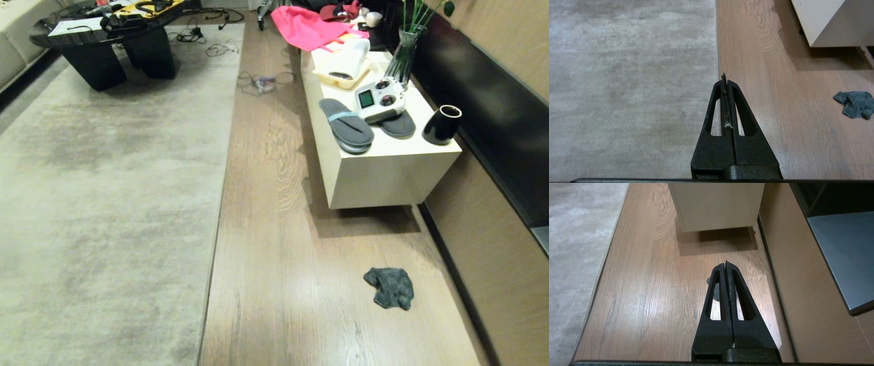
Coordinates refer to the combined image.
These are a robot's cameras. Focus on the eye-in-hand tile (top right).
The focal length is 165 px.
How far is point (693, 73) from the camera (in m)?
0.88
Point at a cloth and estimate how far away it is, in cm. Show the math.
Position in the image: (855, 108)
Opposite edges: (853, 91), (853, 118)
Size in the image = 118 − 91 = 27 px
Actual size ≈ 13.0 cm
Distance from the camera = focal length × actual size / size in the image = 165 × 13.0 / 27 = 79.4 cm
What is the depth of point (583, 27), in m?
1.03
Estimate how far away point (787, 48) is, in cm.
96.4
